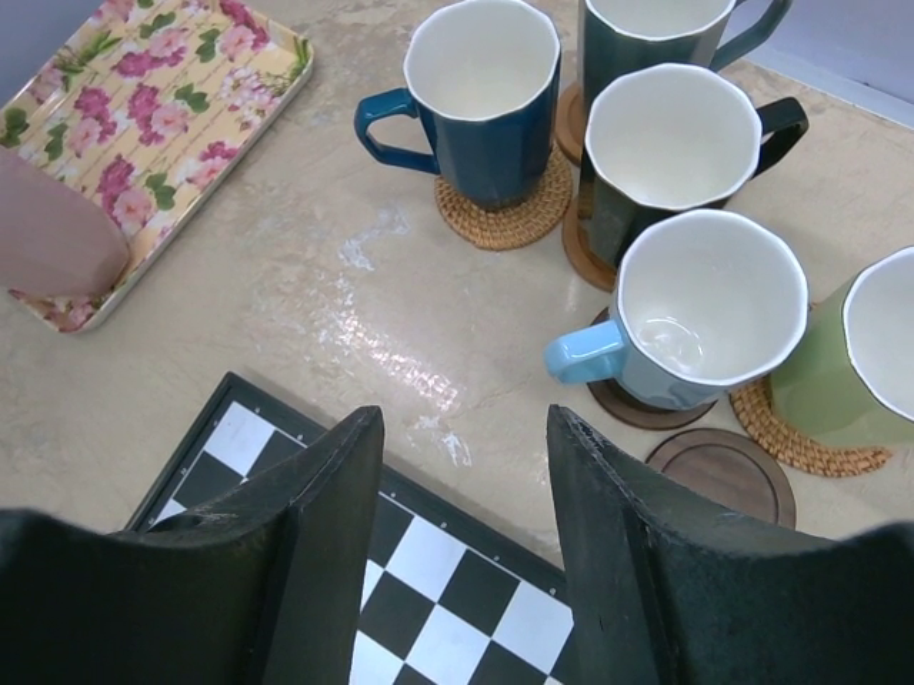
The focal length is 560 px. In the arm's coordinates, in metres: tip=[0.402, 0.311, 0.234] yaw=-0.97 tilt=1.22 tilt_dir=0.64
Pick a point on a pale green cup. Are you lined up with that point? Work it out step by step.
Pale green cup: pixel (843, 388)
Spot straight below the gripper: (510, 493)
Offset right in the image ≈ 0.150 m
Offset up in the image ≈ 0.032 m
Image right, in the arm's axes = (cos(yaw), sin(yaw)) = (cos(-0.97), sin(-0.97)) = (0.565, -0.825)
Image up, in the arm's axes = (-sin(yaw), cos(yaw)) = (0.825, 0.565)
Move = offset right · image right + offset up · image up = 0.150 · (0.565, -0.825) + 0.032 · (0.825, 0.565) = (0.111, -0.106) m
New position = tip + move = (0.402, 0.311) + (0.111, -0.106) = (0.513, 0.205) m
Length of the move = √(0.111² + (-0.106)²) = 0.153 m
Lined up (within 0.02 m)? 0.153 ≥ 0.02, so no
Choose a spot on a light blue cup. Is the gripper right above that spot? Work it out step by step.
Light blue cup: pixel (711, 291)
Spot straight below the gripper: (510, 493)
Offset right in the image ≈ 0.110 m
Offset up in the image ≈ 0.091 m
Image right, in the arm's axes = (cos(yaw), sin(yaw)) = (cos(-0.97), sin(-0.97)) = (0.565, -0.825)
Image up, in the arm's axes = (-sin(yaw), cos(yaw)) = (0.825, 0.565)
Move = offset right · image right + offset up · image up = 0.110 · (0.565, -0.825) + 0.091 · (0.825, 0.565) = (0.137, -0.039) m
New position = tip + move = (0.402, 0.311) + (0.137, -0.039) = (0.539, 0.272) m
Length of the move = √(0.137² + (-0.039)²) = 0.142 m
Lined up (within 0.02 m)? 0.142 ≥ 0.02, so no
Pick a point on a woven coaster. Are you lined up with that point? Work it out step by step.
Woven coaster: pixel (516, 227)
Spot straight below the gripper: (510, 493)
Offset right in the image ≈ 0.009 m
Offset up in the image ≈ 0.179 m
Image right, in the arm's axes = (cos(yaw), sin(yaw)) = (cos(-0.97), sin(-0.97)) = (0.565, -0.825)
Image up, in the arm's axes = (-sin(yaw), cos(yaw)) = (0.825, 0.565)
Move = offset right · image right + offset up · image up = 0.009 · (0.565, -0.825) + 0.179 · (0.825, 0.565) = (0.153, 0.094) m
New position = tip + move = (0.402, 0.311) + (0.153, 0.094) = (0.555, 0.405) m
Length of the move = √(0.153² + 0.094²) = 0.180 m
Lined up (within 0.02 m)? 0.180 ≥ 0.02, so no
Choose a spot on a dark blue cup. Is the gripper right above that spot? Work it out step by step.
Dark blue cup: pixel (480, 64)
Spot straight below the gripper: (510, 493)
Offset right in the image ≈ -0.004 m
Offset up in the image ≈ 0.219 m
Image right, in the arm's axes = (cos(yaw), sin(yaw)) = (cos(-0.97), sin(-0.97)) = (0.565, -0.825)
Image up, in the arm's axes = (-sin(yaw), cos(yaw)) = (0.825, 0.565)
Move = offset right · image right + offset up · image up = -0.004 · (0.565, -0.825) + 0.219 · (0.825, 0.565) = (0.178, 0.127) m
New position = tip + move = (0.402, 0.311) + (0.178, 0.127) = (0.580, 0.438) m
Length of the move = √(0.178² + 0.127²) = 0.219 m
Lined up (within 0.02 m)? 0.219 ≥ 0.02, so no
